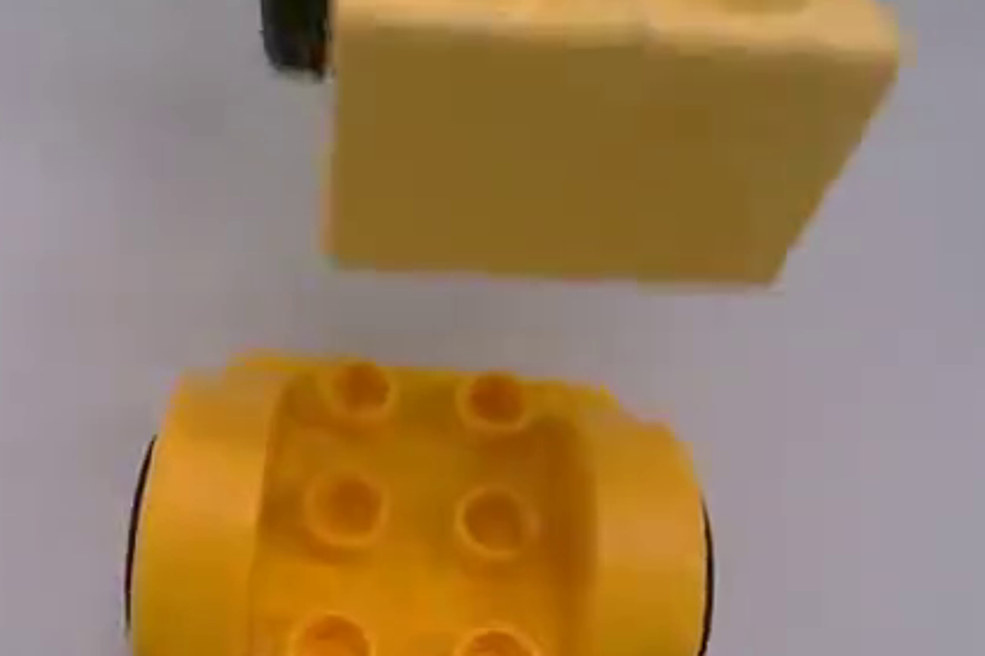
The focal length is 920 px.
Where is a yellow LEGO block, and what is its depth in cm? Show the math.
Location: (617, 59)
Endpoints: (334, 52), (894, 67)
Apparent size = sqrt((894 - 334)^2 + (67 - 52)^2) = 560 px
Real size ≈ 3.2 cm
Depth = focal length * real size / apparent size = 920 * 3.2 / 560 = 5.3 cm
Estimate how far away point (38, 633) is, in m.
0.111
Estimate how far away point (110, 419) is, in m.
0.130
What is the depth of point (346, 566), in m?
0.097
